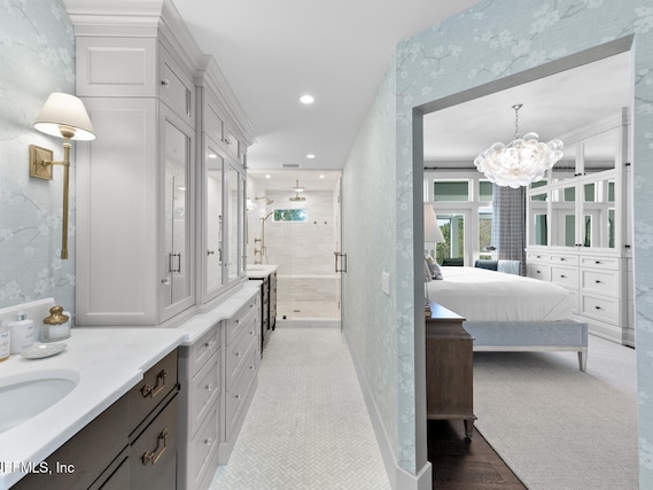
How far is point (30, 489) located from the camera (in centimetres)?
61

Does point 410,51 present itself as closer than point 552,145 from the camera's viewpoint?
Yes

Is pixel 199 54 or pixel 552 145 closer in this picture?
pixel 199 54

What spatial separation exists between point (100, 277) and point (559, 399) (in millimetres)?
3388

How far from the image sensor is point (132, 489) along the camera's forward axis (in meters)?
1.01

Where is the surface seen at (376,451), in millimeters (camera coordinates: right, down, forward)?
(319, 1320, 2084)

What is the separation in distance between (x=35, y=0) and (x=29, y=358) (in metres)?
1.39

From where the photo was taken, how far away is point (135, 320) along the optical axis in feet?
4.77

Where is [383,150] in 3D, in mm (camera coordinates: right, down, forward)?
(363, -602, 2086)

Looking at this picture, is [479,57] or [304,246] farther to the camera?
[304,246]

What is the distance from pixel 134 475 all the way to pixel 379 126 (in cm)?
219

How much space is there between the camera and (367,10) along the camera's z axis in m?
1.51

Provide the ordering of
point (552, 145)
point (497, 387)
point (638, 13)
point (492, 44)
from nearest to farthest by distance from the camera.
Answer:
point (638, 13), point (492, 44), point (497, 387), point (552, 145)

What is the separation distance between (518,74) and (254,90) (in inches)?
64.5

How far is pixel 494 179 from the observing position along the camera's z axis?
4.14 meters

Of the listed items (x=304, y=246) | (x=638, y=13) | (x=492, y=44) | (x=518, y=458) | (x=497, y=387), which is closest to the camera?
(x=638, y=13)

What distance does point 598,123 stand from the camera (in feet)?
14.1

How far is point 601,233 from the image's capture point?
14.4ft

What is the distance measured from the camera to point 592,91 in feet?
11.2

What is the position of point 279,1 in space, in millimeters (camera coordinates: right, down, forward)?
(-213, -1090, 1441)

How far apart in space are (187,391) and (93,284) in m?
0.66

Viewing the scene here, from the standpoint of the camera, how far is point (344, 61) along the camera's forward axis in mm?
1938

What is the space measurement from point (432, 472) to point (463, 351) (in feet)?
2.38
